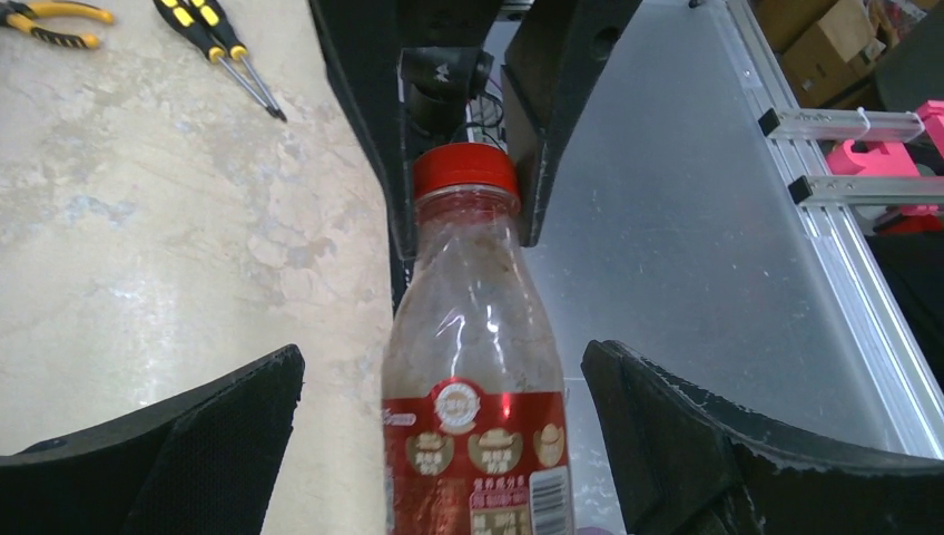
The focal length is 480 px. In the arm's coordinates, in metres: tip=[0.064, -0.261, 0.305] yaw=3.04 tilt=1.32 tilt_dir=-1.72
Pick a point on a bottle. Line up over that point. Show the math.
Bottle: at (473, 373)
Where the gripper would land: (453, 350)
Offset right in the image ≈ 0.003 m
Offset up in the image ≈ -0.013 m
Image right, in the arm's axes = (cos(yaw), sin(yaw)) = (cos(3.04), sin(3.04)) = (-0.995, 0.101)
Image up, in the arm's axes = (-sin(yaw), cos(yaw)) = (-0.101, -0.995)
Move = offset right * image right + offset up * image up = 0.003 * (-0.995, 0.101) + (-0.013) * (-0.101, -0.995) = (-0.002, 0.013) m
New position = tip + move = (0.064, -0.261) + (-0.002, 0.013) = (0.062, -0.248) m
Length of the move = sqrt((-0.002)^2 + 0.013^2) = 0.013 m
Lined up before the move (within 0.02 m)? 0.013 < 0.02, so yes
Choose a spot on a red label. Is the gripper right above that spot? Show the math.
Red label: at (477, 443)
Where the gripper would land: (453, 350)
Offset right in the image ≈ 0.004 m
Offset up in the image ≈ -0.030 m
Image right, in the arm's axes = (cos(yaw), sin(yaw)) = (cos(3.04), sin(3.04)) = (-0.995, 0.101)
Image up, in the arm's axes = (-sin(yaw), cos(yaw)) = (-0.101, -0.995)
Move = offset right * image right + offset up * image up = 0.004 * (-0.995, 0.101) + (-0.030) * (-0.101, -0.995) = (-0.001, 0.030) m
New position = tip + move = (0.064, -0.261) + (-0.001, 0.030) = (0.063, -0.231) m
Length of the move = sqrt((-0.001)^2 + 0.030^2) = 0.030 m
Lined up (within 0.02 m)? 0.030 >= 0.02, so no
